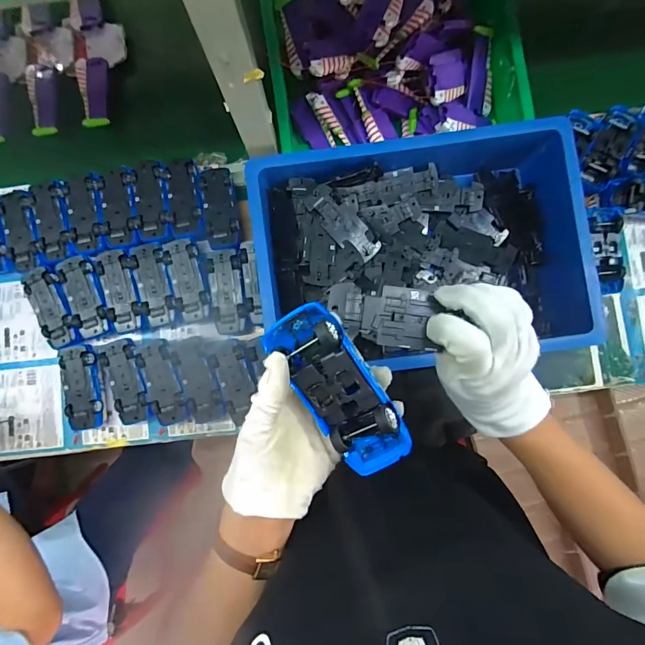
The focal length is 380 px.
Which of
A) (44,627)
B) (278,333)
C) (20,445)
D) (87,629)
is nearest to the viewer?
(278,333)

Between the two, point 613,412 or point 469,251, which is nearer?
point 469,251

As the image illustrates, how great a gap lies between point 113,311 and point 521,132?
66.0 centimetres

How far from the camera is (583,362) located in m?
0.610

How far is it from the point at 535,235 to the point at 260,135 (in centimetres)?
43.8

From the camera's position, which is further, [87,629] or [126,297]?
[87,629]

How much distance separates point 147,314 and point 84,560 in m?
0.560

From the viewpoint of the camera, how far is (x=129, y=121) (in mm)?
694

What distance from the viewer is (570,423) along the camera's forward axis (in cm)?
83.4

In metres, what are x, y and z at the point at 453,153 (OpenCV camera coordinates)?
(0.196, -0.253, 0.574)

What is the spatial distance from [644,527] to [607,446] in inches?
23.44

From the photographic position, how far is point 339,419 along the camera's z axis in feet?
0.925

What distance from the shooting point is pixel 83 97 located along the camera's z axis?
64.2cm

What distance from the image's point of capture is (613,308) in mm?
615

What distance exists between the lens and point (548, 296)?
1.925 ft

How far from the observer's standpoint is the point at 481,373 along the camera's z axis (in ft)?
0.907

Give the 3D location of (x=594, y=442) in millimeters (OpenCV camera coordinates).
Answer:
(585, 259, 824)

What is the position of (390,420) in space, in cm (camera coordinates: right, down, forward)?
(4.7, 6.8, 26.6)

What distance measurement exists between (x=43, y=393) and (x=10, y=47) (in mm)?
592

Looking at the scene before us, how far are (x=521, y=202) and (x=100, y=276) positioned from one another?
0.682m

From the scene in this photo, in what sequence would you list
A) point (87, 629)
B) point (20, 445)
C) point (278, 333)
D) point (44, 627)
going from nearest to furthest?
point (278, 333)
point (44, 627)
point (20, 445)
point (87, 629)

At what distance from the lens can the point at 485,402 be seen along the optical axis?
29.7 centimetres

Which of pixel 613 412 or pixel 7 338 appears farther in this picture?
pixel 613 412
